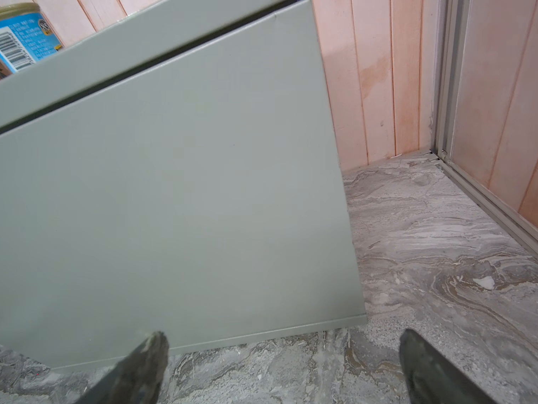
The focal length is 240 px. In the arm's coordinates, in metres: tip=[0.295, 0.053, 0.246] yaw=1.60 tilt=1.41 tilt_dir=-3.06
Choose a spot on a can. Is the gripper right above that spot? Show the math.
Can: pixel (13, 27)
Where the gripper would land: below the picture
Offset right in the picture ≈ -0.183 m
Offset up in the picture ≈ 0.205 m
Picture right, in the arm's axes = (cos(yaw), sin(yaw)) = (cos(1.60), sin(1.60)) = (-0.029, 1.000)
Picture up, in the arm's axes = (-sin(yaw), cos(yaw)) = (-1.000, -0.029)
Move = offset right × picture right + offset up × picture up = -0.183 × (-0.029, 1.000) + 0.205 × (-1.000, -0.029) = (-0.200, -0.189) m
Target = tip + move = (0.295, 0.053) + (-0.200, -0.189) = (0.095, -0.136) m
Distance to move = √((-0.200)² + (-0.189)²) = 0.275 m
Lined up (within 0.02 m)? 0.275 ≥ 0.02, so no
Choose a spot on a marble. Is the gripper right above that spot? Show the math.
Marble: pixel (451, 280)
Where the gripper would land: below the picture
Offset right in the picture ≈ 0.166 m
Offset up in the picture ≈ 0.154 m
Picture right, in the arm's axes = (cos(yaw), sin(yaw)) = (cos(1.60), sin(1.60)) = (-0.029, 1.000)
Picture up, in the arm's axes = (-sin(yaw), cos(yaw)) = (-1.000, -0.029)
Move = offset right × picture right + offset up × picture up = 0.166 × (-0.029, 1.000) + 0.154 × (-1.000, -0.029) = (-0.159, 0.162) m
Target = tip + move = (0.295, 0.053) + (-0.159, 0.162) = (0.136, 0.215) m
Distance to move = √((-0.159)² + 0.162²) = 0.227 m
Lined up (within 0.02 m)? 0.227 ≥ 0.02, so no
